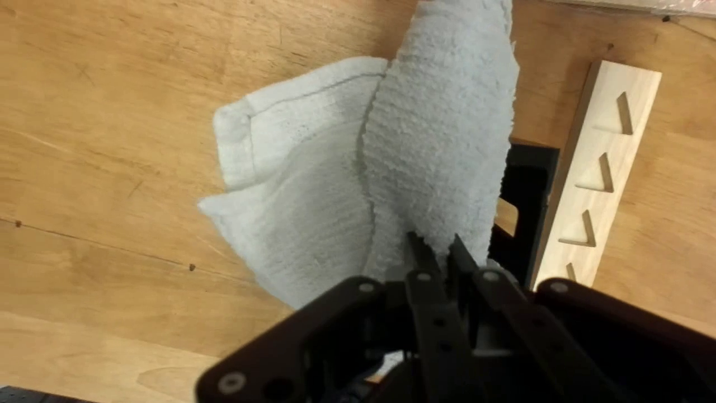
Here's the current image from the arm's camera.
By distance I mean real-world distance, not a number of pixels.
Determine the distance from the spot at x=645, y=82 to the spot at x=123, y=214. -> around 423mm
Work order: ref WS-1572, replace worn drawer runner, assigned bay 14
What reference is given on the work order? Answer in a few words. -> WS-1572
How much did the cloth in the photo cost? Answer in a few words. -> Can't tell from the photo.
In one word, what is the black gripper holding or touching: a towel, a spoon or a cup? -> Towel
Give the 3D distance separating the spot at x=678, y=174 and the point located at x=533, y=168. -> around 241mm
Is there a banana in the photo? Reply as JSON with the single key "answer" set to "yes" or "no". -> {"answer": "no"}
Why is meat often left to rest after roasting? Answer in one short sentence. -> Resting helps the meat keep its juices when it is cut.
